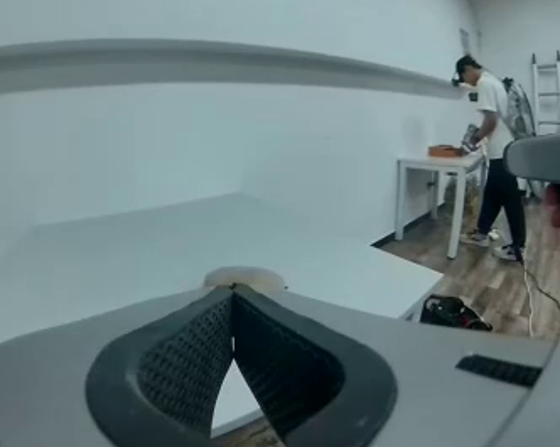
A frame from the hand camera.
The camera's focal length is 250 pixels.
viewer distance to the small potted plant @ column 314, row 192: Small potted plant not visible.
small white table in frame: Yep.
